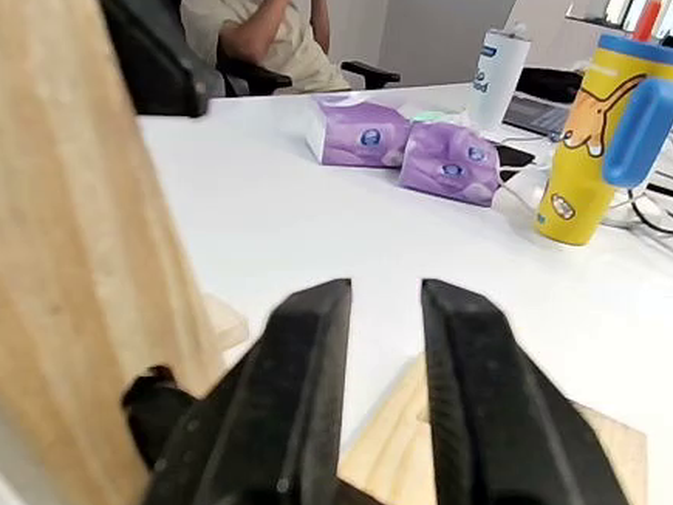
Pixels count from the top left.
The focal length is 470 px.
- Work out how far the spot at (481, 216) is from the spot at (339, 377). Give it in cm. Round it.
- 40 centimeters
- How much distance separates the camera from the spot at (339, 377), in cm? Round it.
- 8 centimeters
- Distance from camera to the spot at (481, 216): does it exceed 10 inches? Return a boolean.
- true
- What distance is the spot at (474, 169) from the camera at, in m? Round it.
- 0.46 meters
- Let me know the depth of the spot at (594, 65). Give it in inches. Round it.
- 15 inches
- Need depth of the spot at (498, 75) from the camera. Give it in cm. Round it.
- 71 centimeters
